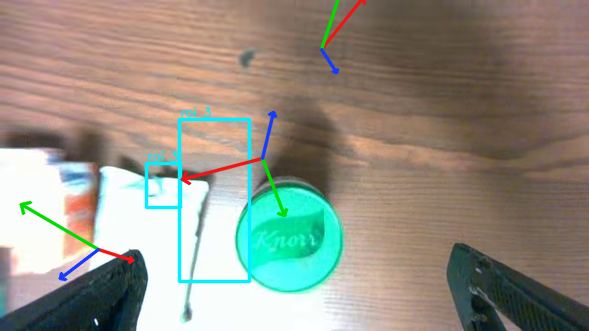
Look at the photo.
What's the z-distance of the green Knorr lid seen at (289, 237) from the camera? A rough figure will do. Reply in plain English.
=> Approximately 18 cm.
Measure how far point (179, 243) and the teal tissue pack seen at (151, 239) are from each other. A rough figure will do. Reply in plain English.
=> Best guess: 2 cm.
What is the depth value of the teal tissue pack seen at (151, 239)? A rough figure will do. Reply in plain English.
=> It's roughly 24 cm from the lens.
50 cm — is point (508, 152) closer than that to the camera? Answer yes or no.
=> yes
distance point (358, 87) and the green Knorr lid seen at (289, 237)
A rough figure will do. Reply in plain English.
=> Roughly 15 cm in a straight line.
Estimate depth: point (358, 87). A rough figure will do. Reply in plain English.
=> The depth is 26 cm.
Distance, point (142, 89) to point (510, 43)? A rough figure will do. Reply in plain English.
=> My estimate is 33 cm.
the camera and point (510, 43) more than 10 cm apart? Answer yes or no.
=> yes
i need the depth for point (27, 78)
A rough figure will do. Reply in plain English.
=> 25 cm, roughly.
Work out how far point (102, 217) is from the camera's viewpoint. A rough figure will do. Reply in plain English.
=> Approximately 24 cm.
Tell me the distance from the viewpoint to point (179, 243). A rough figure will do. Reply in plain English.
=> Roughly 24 cm from the viewpoint.
